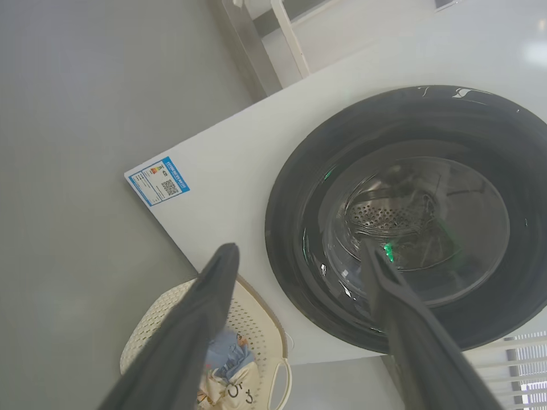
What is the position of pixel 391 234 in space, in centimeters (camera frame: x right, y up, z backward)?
(22.6, -5.7, -50.9)

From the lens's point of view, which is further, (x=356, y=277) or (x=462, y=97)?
(x=356, y=277)

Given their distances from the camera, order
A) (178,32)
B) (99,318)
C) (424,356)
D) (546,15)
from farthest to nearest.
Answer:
(178,32)
(99,318)
(546,15)
(424,356)

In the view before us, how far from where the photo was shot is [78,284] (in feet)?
1.466

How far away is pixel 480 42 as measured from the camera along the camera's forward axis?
0.313 m

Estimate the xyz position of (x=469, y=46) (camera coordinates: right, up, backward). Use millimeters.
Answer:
(238, 195, -317)

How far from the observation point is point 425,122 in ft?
1.148

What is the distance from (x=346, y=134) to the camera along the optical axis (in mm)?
381

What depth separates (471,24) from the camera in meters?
0.308

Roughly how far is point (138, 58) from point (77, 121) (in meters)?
0.284

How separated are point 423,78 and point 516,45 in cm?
11.2

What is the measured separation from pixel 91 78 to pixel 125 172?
198 millimetres

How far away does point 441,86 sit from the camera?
0.325 metres

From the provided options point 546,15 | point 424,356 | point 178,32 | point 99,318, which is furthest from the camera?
point 178,32

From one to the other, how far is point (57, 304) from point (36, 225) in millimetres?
117

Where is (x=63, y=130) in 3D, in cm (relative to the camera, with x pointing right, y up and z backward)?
(-35.3, 12.6, -51.2)

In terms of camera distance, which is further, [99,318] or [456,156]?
[99,318]

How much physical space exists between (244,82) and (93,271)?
3.074ft

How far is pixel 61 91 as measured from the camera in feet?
1.744

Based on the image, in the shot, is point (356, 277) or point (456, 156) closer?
point (456, 156)

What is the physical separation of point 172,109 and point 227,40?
1.834 ft

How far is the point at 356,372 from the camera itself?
4.243 ft

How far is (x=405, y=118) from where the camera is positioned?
353mm
